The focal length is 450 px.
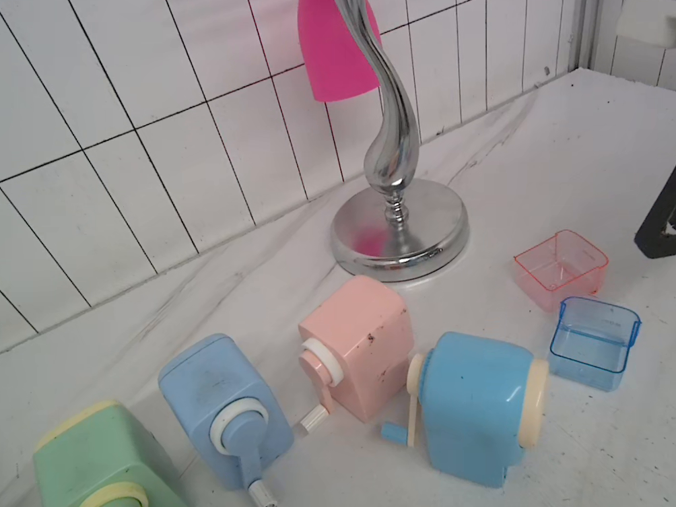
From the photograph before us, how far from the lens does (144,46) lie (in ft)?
1.529

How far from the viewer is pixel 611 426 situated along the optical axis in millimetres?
277

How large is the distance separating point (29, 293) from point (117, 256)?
0.088 meters

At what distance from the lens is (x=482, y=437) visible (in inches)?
9.29

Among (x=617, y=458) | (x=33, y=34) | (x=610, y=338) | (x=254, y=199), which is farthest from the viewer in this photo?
(x=254, y=199)

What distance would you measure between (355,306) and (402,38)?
410 mm

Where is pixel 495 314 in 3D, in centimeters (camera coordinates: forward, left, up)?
(37.1, -13.5, -5.0)

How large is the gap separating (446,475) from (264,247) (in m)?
0.310

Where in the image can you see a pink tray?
[559, 268]

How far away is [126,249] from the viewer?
0.527 m

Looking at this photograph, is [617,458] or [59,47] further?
[59,47]

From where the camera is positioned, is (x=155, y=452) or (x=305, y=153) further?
(x=305, y=153)

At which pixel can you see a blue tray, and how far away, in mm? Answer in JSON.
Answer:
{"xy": [593, 342], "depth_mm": 327}

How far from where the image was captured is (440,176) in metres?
0.547

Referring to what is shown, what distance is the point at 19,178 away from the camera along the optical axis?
1.501 ft

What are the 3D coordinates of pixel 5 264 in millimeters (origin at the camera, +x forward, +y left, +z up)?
(478, 322, -13)

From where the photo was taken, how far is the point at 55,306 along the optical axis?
51.2 cm

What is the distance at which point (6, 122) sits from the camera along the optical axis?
438mm

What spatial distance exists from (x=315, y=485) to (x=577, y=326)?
0.229 meters
